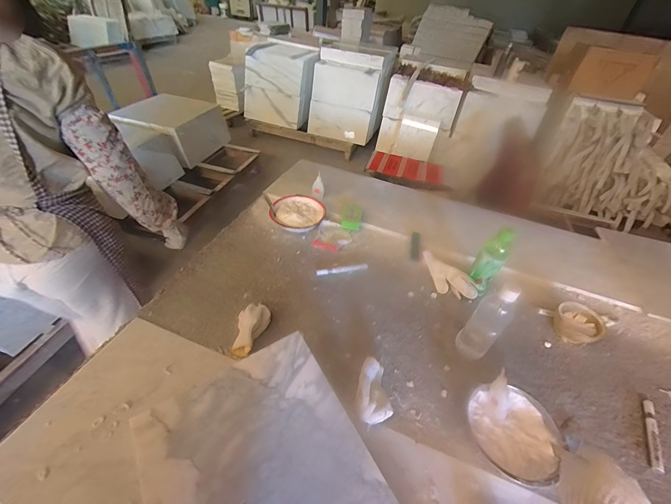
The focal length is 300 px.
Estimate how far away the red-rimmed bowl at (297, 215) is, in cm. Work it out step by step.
Opposite edges: (269, 208), (325, 215)
Physical size ≈ 17.6 cm
Size in the image = √((325 − 269)² + (215 − 208)²) = 56 px
Distance = focal length × physical size / size in the image = 300 × 17.6 / 56 = 94.3 cm
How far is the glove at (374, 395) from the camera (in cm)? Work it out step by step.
Opposite edges: (366, 358), (381, 422)
Physical size ≈ 12.4 cm
Size in the image = √((381 − 366)² + (422 − 358)²) = 66 px
Distance = focal length × physical size / size in the image = 300 × 12.4 / 66 = 56.4 cm
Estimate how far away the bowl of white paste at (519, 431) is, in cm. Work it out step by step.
Opposite edges: (471, 392), (557, 478)
Physical size ≈ 21.3 cm
Size in the image = √((557 − 471)² + (478 − 392)²) = 122 px
Distance = focal length × physical size / size in the image = 300 × 21.3 / 122 = 52.4 cm
